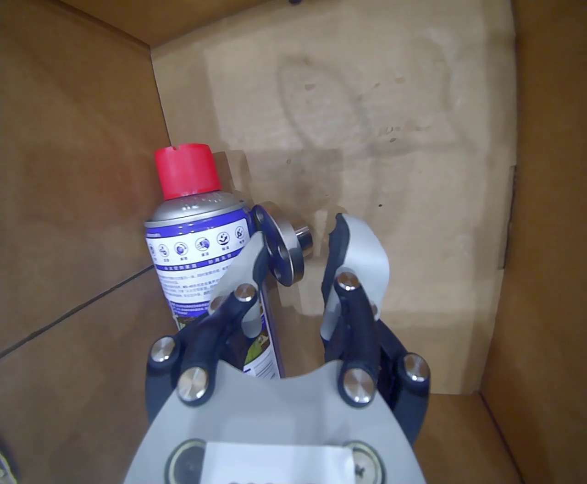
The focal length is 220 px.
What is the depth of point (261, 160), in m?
0.149
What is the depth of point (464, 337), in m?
0.154
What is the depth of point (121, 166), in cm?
12.3
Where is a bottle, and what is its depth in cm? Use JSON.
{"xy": [200, 227], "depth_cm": 10.9}
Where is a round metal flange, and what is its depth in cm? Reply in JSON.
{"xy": [288, 237], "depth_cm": 11.8}
